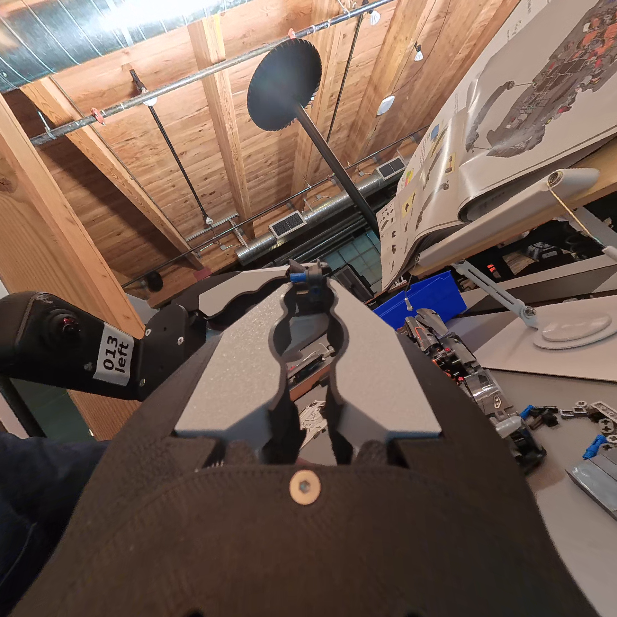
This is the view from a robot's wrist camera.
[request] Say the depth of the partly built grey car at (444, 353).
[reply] About 0.344 m
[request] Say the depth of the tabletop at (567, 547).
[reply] About 0.148 m
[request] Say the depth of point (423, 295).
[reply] About 0.625 m
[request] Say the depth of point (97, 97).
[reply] About 2.185 m
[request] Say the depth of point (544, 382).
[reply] About 0.271 m
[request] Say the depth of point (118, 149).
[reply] About 2.654 m
